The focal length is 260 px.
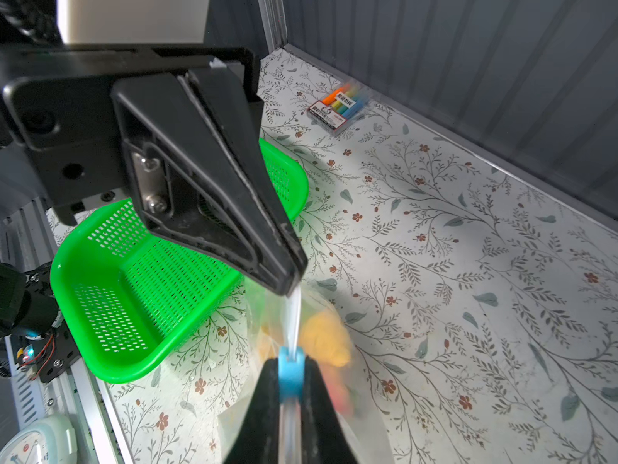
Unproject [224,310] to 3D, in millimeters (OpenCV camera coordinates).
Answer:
(-139, 119, 418)

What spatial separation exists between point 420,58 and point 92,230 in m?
0.653

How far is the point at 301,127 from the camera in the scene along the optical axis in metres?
0.578

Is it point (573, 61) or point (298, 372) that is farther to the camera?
point (573, 61)

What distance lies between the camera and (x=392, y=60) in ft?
1.809

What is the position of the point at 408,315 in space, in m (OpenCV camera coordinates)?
(0.142, 0.113, 0.391)

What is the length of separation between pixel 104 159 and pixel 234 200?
60 millimetres

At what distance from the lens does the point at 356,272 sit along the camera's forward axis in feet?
1.398

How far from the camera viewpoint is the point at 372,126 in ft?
1.826

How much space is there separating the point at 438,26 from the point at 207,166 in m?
0.537

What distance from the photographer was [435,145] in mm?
517

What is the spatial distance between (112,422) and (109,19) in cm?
48.2

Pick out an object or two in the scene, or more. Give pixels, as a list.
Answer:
- zipper (293, 317)

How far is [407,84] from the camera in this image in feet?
1.845

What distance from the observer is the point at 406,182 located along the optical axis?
488 millimetres

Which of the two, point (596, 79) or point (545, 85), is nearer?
point (596, 79)

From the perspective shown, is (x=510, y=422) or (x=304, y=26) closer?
(x=510, y=422)

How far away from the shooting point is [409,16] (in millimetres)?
470
